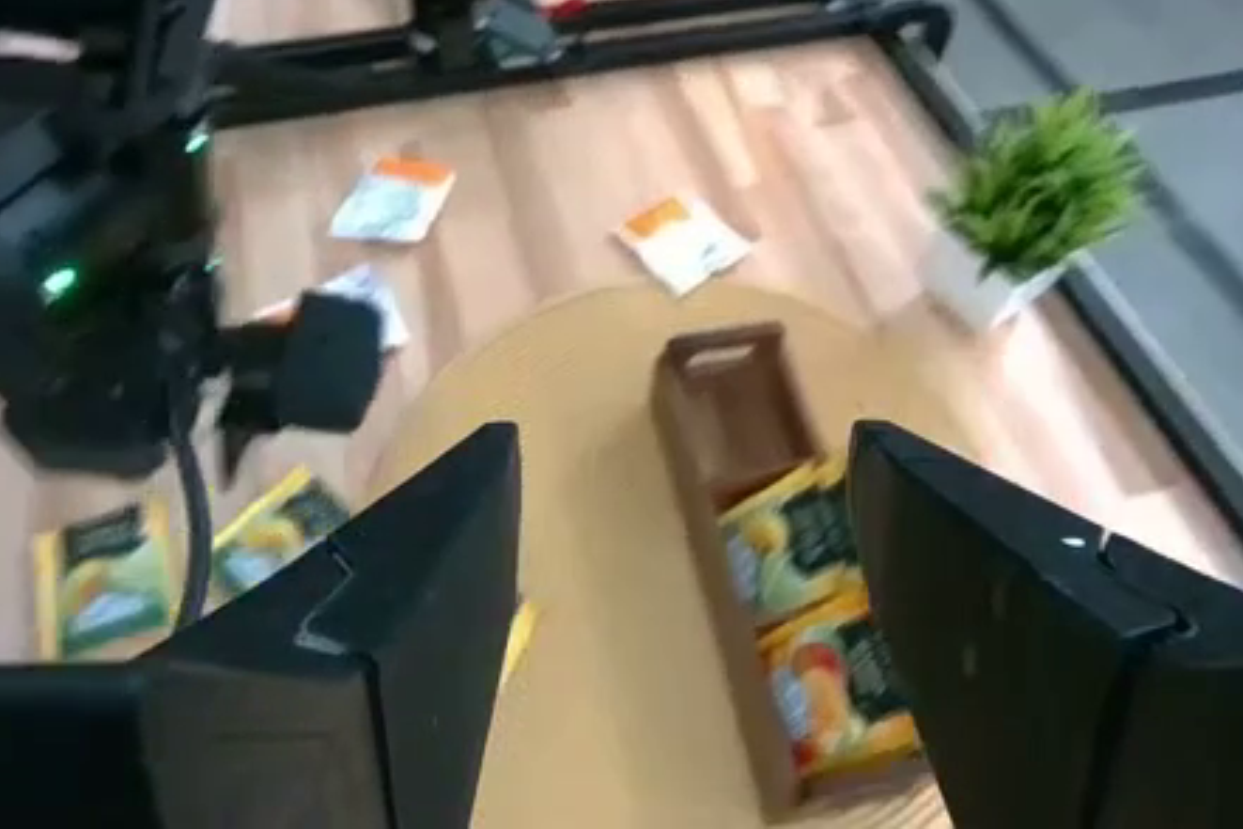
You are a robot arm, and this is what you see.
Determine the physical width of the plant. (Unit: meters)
About 0.109 m, judging by the image.
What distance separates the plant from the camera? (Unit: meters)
0.521 m from the camera.
